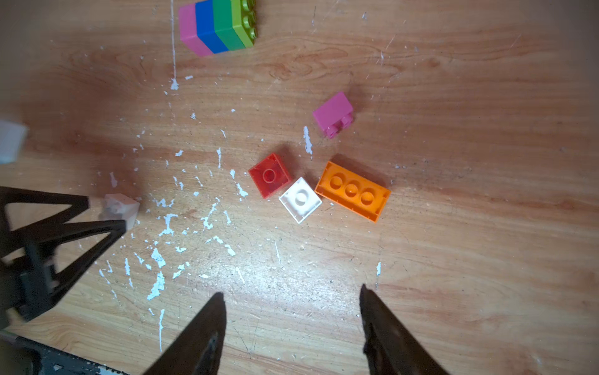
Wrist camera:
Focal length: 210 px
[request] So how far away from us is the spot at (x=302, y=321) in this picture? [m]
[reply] around 0.224 m
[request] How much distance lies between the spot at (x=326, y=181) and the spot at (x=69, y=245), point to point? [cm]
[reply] around 35.4 cm
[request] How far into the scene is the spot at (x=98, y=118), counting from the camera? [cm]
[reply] around 27.3 cm
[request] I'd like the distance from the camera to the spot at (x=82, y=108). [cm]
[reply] around 27.8 cm
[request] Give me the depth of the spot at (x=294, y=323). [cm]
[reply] around 22.6 cm
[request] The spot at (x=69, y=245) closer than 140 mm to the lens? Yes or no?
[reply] no
